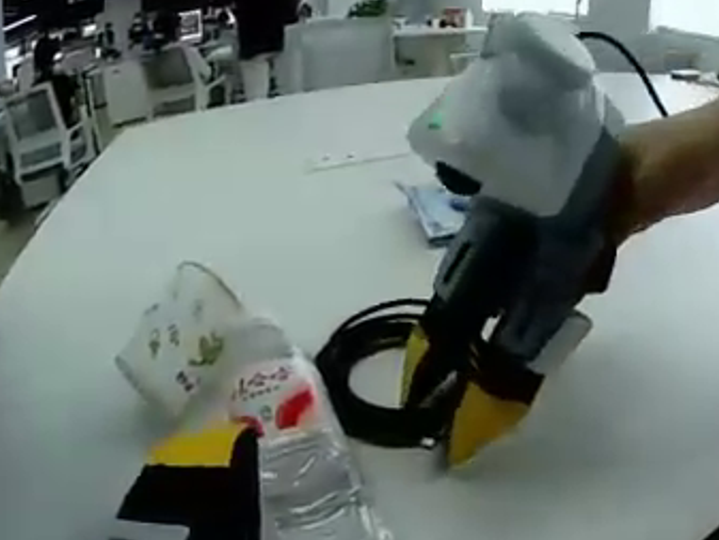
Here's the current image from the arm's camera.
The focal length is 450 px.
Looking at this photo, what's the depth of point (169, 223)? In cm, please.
51.3 centimeters
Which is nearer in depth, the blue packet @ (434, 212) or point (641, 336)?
Point (641, 336)
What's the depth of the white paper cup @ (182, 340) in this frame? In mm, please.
254 millimeters
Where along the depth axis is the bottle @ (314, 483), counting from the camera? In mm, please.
168 millimeters
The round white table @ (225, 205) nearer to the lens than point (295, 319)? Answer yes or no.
No
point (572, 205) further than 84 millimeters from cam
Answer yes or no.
Yes
